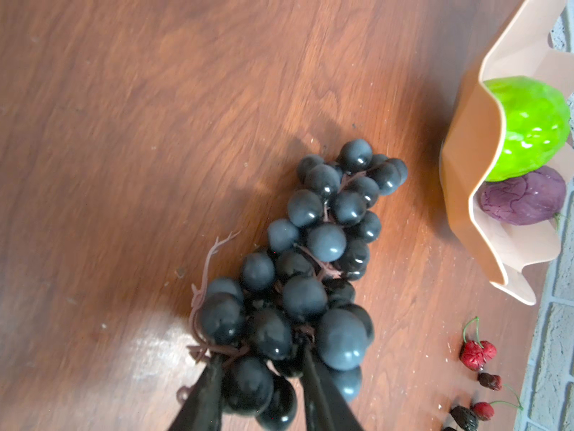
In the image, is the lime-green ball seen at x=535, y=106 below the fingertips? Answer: No.
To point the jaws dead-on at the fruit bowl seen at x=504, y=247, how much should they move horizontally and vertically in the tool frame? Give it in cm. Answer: Shift 25.8 cm to the right and 5.0 cm down.
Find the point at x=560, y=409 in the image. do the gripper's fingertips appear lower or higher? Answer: The gripper's fingertips are higher in the image.
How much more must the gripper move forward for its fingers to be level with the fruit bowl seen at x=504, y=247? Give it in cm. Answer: Roughly 15.6 cm ahead of the tips.
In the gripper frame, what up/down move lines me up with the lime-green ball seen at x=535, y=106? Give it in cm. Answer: It's 7.9 cm up.
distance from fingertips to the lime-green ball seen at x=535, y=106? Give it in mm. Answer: Close to 255 mm.
